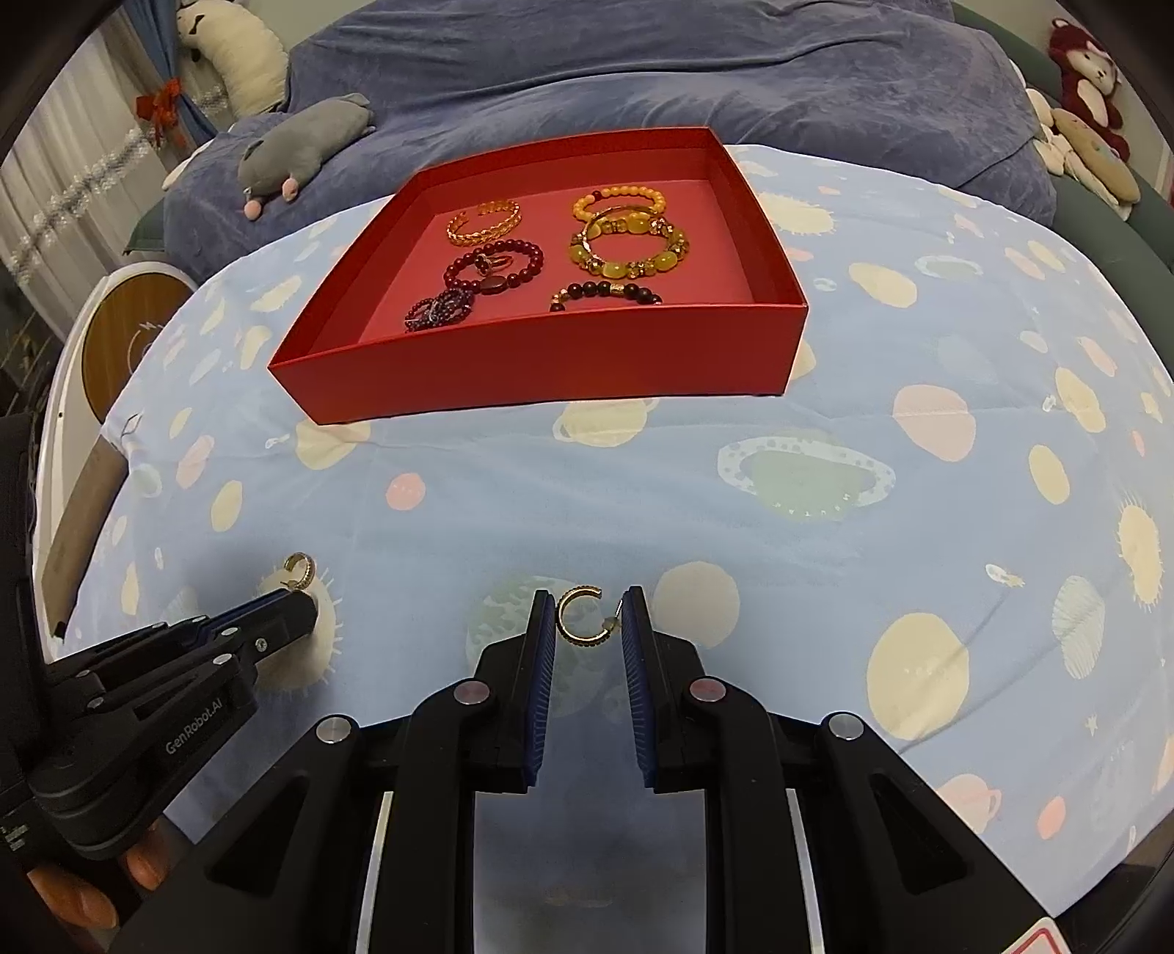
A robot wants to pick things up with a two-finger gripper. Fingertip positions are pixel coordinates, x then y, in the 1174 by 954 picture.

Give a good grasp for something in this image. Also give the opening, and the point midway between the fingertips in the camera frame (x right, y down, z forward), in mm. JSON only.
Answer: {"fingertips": [[561, 238], [684, 225]], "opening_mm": 80, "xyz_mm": [21, -169, 257]}

